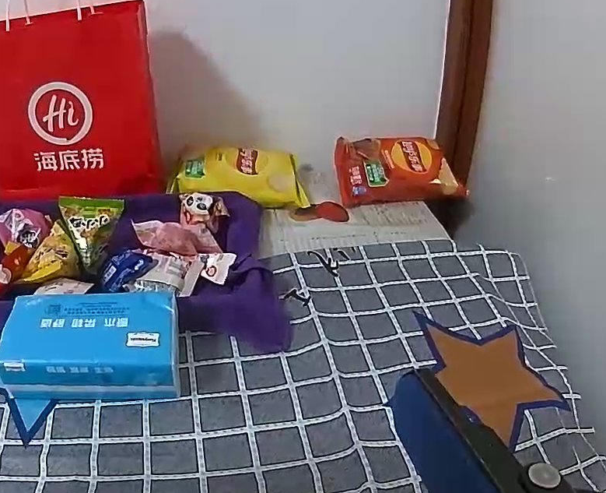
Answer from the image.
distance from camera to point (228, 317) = 18 in.
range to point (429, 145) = 28 in.
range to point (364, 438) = 15 in.
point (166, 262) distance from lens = 19 in.
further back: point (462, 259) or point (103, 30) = Point (462, 259).
